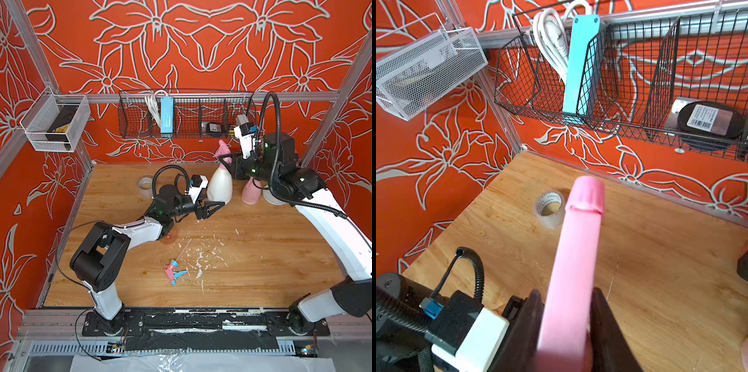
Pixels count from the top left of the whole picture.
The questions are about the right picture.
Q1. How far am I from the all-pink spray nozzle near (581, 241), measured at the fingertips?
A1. 3 centimeters

